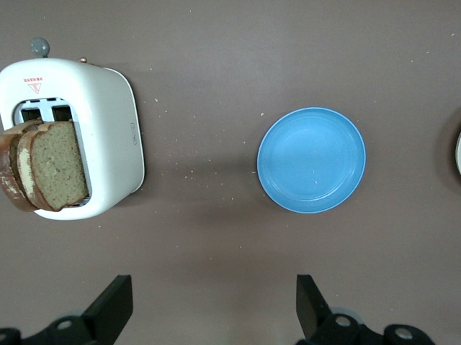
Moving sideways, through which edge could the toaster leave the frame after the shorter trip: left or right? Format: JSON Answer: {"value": "left"}
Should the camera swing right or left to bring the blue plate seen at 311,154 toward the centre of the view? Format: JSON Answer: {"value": "right"}
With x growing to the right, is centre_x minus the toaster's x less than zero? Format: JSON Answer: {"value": "no"}
